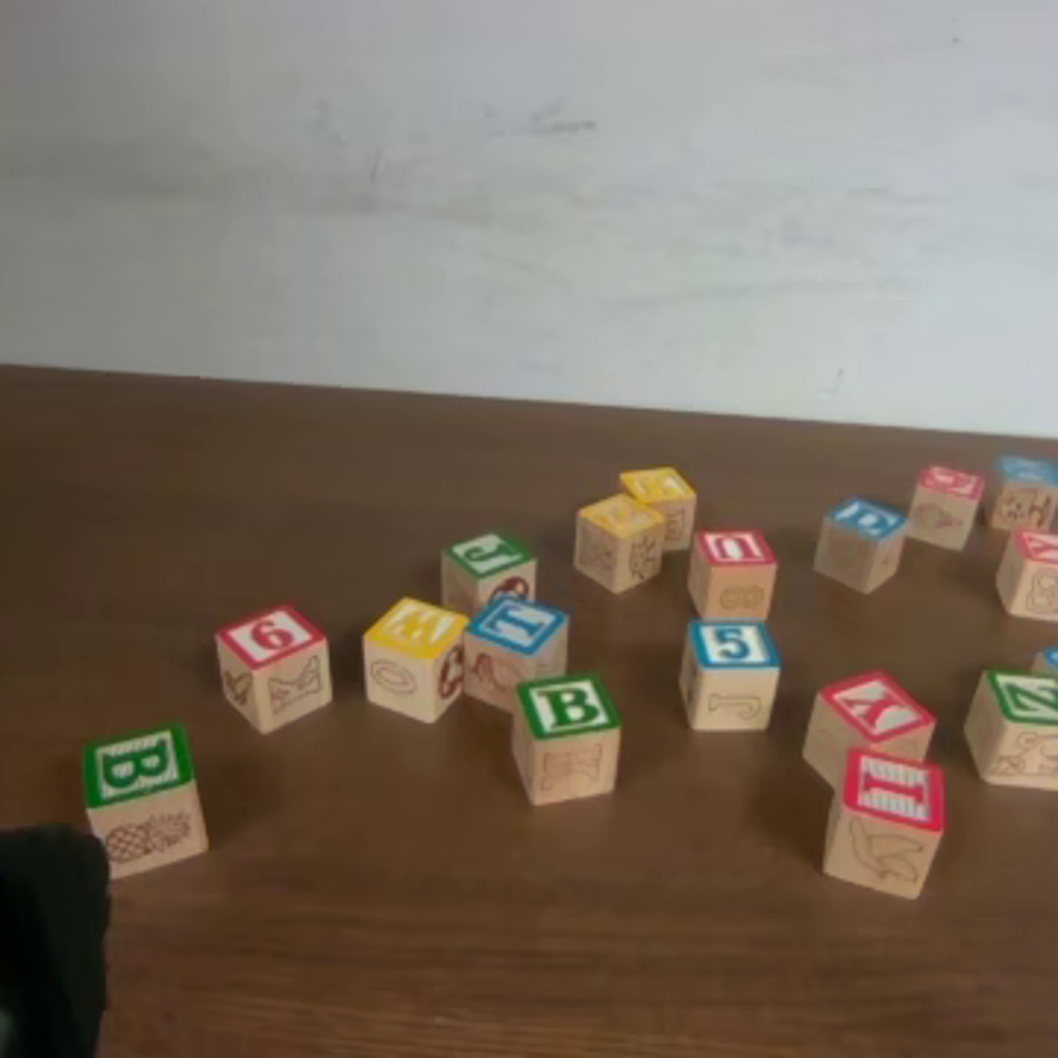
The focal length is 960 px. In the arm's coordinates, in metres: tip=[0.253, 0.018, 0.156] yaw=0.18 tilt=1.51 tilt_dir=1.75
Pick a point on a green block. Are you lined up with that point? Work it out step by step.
Green block: pixel (142, 762)
Where the gripper would land, going straight down: below the picture
Error right in the picture ≈ -0.125 m
Error up in the picture ≈ 0.150 m
Picture right, in the arm's axes = (cos(yaw), sin(yaw)) = (cos(0.18), sin(0.18)) = (0.984, 0.179)
Picture up, in the arm's axes = (-sin(yaw), cos(yaw)) = (-0.179, 0.984)
Move = error right × picture right + error up × picture up = -0.125 × (0.984, 0.179) + 0.150 × (-0.179, 0.984) = (-0.150, 0.125) m
Goal = tip + move = (0.253, 0.018) + (-0.150, 0.125) = (0.103, 0.143) m
Distance to move = √((-0.150)² + 0.125²) = 0.195 m
Lined up (within 0.02 m)? 0.195 ≥ 0.02, so no
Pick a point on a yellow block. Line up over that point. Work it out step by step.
Yellow block: pixel (421, 630)
Where the gripper would land, going straight down: below the picture
Error right in the picture ≈ -0.051 m
Error up in the picture ≈ 0.225 m
Picture right, in the arm's axes = (cos(yaw), sin(yaw)) = (cos(0.18), sin(0.18)) = (0.984, 0.179)
Picture up, in the arm's axes = (-sin(yaw), cos(yaw)) = (-0.179, 0.984)
Move = error right × picture right + error up × picture up = -0.051 × (0.984, 0.179) + 0.225 × (-0.179, 0.984) = (-0.090, 0.212) m
Goal = tip + move = (0.253, 0.018) + (-0.090, 0.212) = (0.163, 0.230) m
Distance to move = √((-0.090)² + 0.212²) = 0.230 m
Lined up before moving (within 0.02 m)? 0.230 ≥ 0.02, so no
